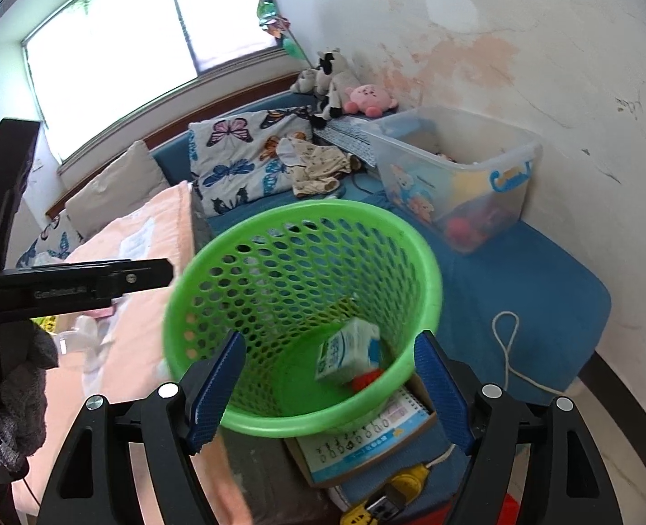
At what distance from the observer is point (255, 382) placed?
1.166 feet

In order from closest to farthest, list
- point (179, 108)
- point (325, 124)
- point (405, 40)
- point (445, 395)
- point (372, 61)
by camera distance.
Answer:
point (445, 395) < point (405, 40) < point (372, 61) < point (325, 124) < point (179, 108)

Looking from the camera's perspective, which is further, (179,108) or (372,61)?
(179,108)

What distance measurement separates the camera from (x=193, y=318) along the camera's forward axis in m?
0.276

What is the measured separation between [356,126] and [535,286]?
843 millimetres

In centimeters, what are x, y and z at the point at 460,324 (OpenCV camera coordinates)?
(25.9, 11.7, 47.2)

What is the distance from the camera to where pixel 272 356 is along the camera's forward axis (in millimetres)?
428

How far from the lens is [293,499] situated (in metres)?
0.274

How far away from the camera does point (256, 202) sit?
1104 millimetres

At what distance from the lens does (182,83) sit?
155.6 centimetres

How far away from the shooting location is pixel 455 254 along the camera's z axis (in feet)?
1.993

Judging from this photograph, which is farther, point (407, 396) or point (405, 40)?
point (405, 40)

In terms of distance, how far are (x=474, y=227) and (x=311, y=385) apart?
0.481 m

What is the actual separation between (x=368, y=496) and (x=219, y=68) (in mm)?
2324

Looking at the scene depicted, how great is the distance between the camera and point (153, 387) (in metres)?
0.198

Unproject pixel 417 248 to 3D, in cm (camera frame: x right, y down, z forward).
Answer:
(8.6, -1.3, 24.6)

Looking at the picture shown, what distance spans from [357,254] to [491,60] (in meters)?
0.649

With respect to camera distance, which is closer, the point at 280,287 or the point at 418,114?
the point at 280,287

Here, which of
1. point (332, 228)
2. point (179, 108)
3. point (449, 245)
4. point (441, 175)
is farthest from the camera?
point (179, 108)

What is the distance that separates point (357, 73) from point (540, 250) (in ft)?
3.570

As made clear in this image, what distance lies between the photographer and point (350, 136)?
1.022m

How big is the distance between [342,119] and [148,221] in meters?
0.904

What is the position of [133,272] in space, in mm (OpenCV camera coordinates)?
(-107, 6, 131)
